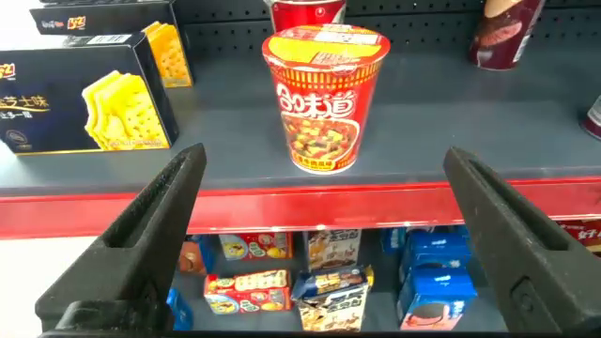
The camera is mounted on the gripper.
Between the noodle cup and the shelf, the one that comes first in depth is the noodle cup.
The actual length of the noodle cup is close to 11.1 centimeters.
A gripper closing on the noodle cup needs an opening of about 7.2 centimeters.
